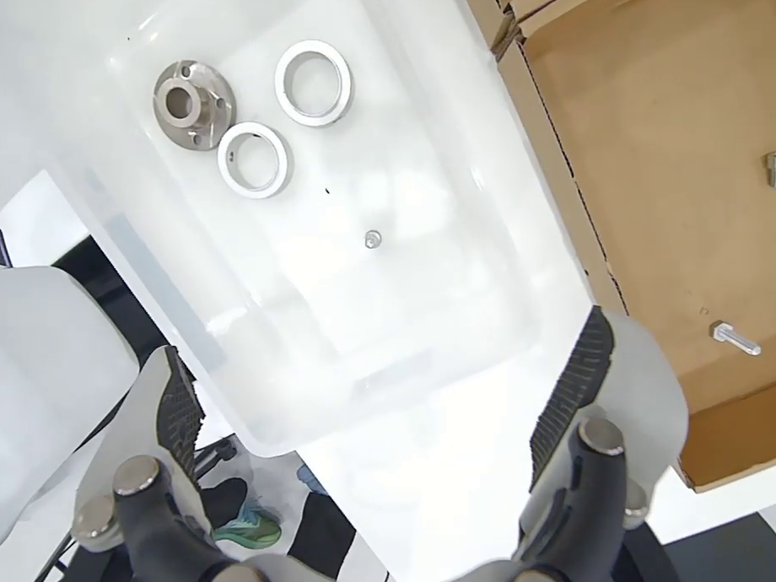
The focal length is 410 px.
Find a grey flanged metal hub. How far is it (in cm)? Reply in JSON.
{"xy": [216, 104], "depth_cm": 26.3}
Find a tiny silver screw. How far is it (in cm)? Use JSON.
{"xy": [371, 238], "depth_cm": 29.6}
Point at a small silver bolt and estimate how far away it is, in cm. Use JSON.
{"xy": [775, 167], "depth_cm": 24.8}
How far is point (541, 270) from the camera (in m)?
0.29
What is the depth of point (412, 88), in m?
0.26
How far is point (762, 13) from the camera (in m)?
0.22
